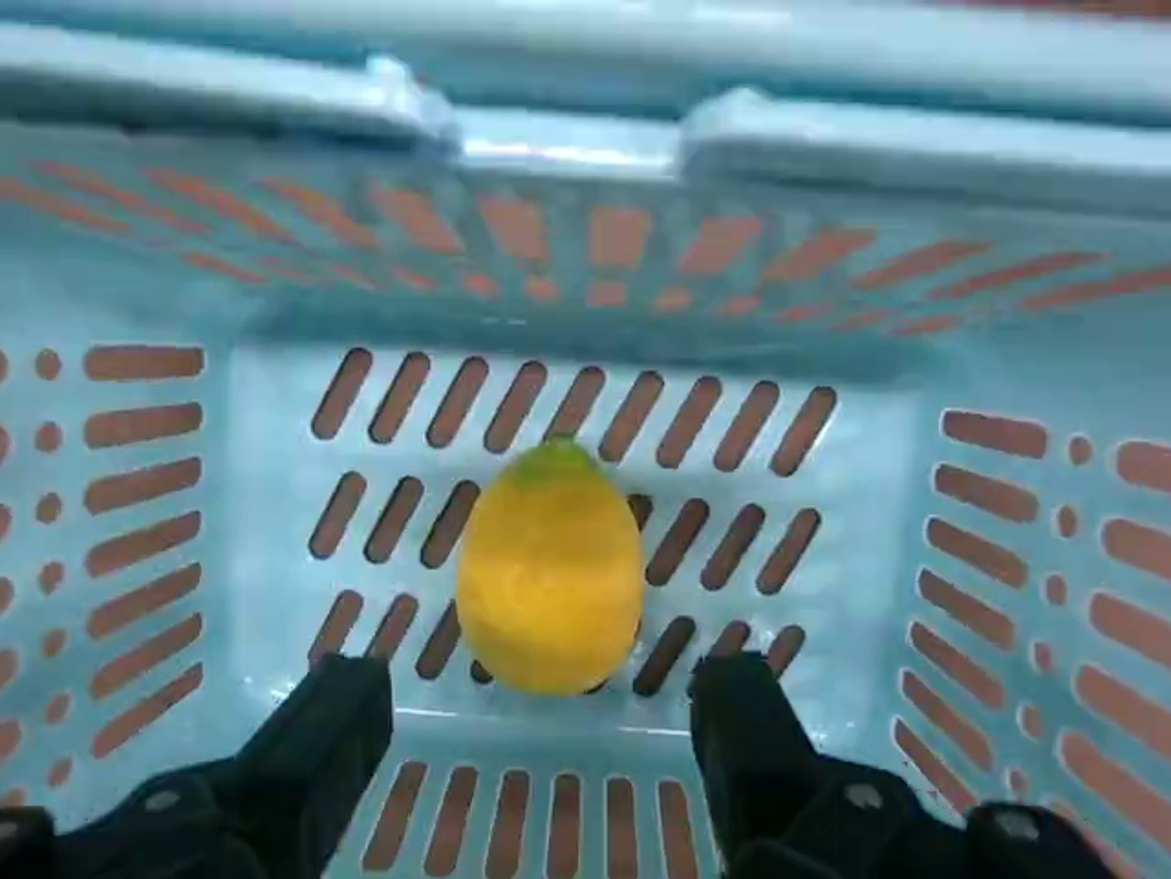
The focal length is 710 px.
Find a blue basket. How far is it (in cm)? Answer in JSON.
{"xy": [220, 314], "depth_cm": 24.6}
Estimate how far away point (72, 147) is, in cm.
10.2
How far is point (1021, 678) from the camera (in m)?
0.201
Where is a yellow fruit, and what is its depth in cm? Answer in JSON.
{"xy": [549, 583], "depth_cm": 22.1}
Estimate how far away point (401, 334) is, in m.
0.264
